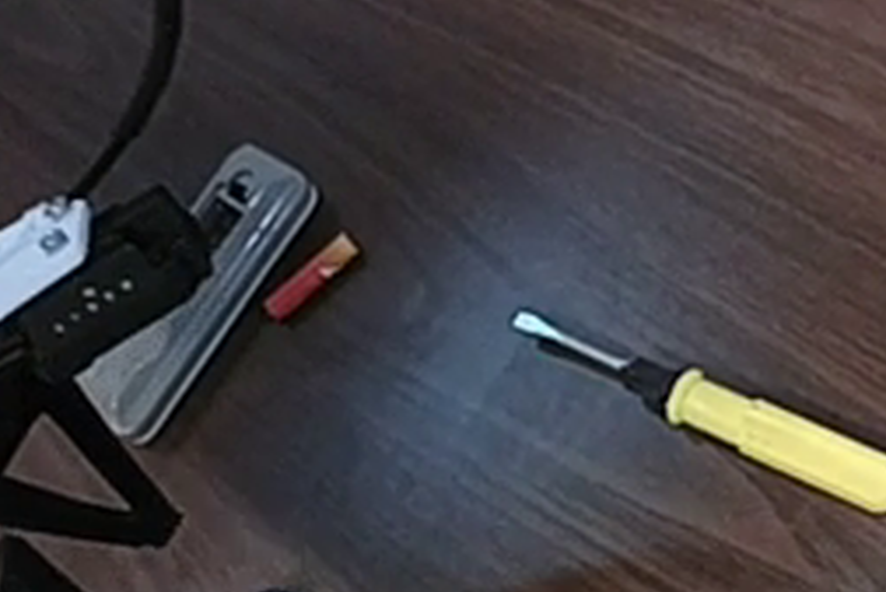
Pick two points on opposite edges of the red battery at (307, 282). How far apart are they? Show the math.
Physical span ≈ 4.6 cm
Endpoints: (268, 318), (354, 241)
Span in the image = √((354 − 268)² + (318 − 241)²) = 115 px
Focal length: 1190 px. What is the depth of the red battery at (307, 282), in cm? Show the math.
Depth = focal length × physical span / span in the image = 1190 × 4.6 / 115 = 47.6 cm
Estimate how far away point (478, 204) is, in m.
0.466
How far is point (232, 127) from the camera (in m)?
0.533
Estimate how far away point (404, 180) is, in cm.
48.3
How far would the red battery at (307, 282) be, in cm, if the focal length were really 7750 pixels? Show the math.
Depth = focal length × physical span / span in the image = 7750 × 4.6 / 115 = 310.0 cm
